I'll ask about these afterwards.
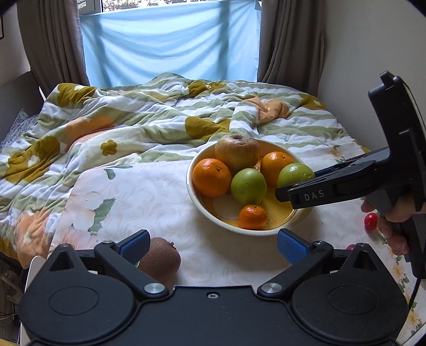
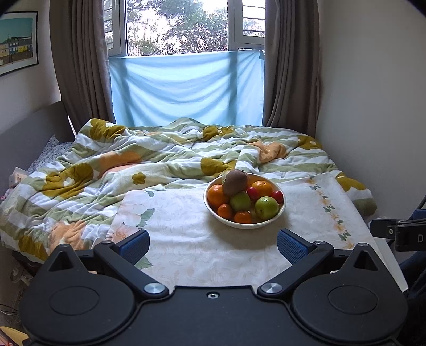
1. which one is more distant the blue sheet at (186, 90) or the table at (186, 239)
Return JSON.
{"result": "blue sheet"}
